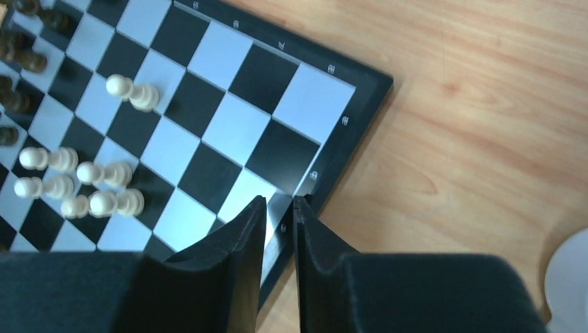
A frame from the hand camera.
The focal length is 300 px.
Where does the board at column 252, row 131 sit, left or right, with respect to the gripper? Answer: Hmm, left.
